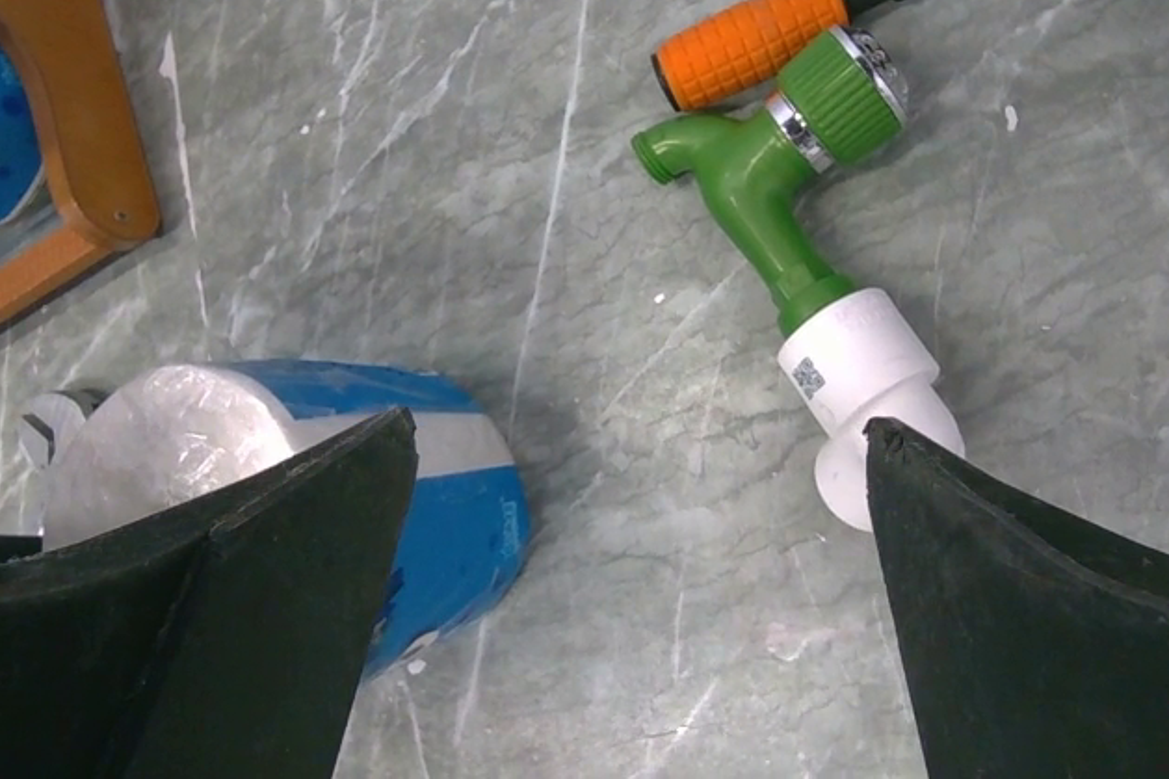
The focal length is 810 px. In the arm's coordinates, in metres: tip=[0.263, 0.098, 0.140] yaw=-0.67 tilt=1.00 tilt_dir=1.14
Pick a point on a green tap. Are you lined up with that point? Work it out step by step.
Green tap: at (833, 114)
Spot straight below the gripper: (788, 416)
Error right in the picture ~ 0.022 m
Error up in the picture ~ 0.089 m
Picture right, in the arm's axes = (cos(yaw), sin(yaw)) = (cos(-0.67), sin(-0.67)) = (0.784, -0.621)
Picture up, in the arm's axes = (-sin(yaw), cos(yaw)) = (0.621, 0.784)
Move = error right * picture right + error up * picture up = 0.022 * (0.784, -0.621) + 0.089 * (0.621, 0.784) = (0.073, 0.056) m
New position = tip + move = (0.263, 0.098) + (0.073, 0.056) = (0.336, 0.154) m
Length of the move = sqrt(0.073**2 + 0.056**2) = 0.092 m
Lined up (within 0.02 m)? 0.092 >= 0.02, so no
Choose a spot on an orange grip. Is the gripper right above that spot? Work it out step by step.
Orange grip: at (729, 52)
Spot straight below the gripper: (788, 416)
Error right in the picture ~ -0.012 m
Error up in the picture ~ 0.117 m
Picture right, in the arm's axes = (cos(yaw), sin(yaw)) = (cos(-0.67), sin(-0.67)) = (0.784, -0.621)
Picture up, in the arm's axes = (-sin(yaw), cos(yaw)) = (0.621, 0.784)
Move = error right * picture right + error up * picture up = -0.012 * (0.784, -0.621) + 0.117 * (0.621, 0.784) = (0.063, 0.099) m
New position = tip + move = (0.263, 0.098) + (0.063, 0.099) = (0.326, 0.197) m
Length of the move = sqrt(0.063**2 + 0.099**2) = 0.117 m
Lined up (within 0.02 m)? 0.117 >= 0.02, so no
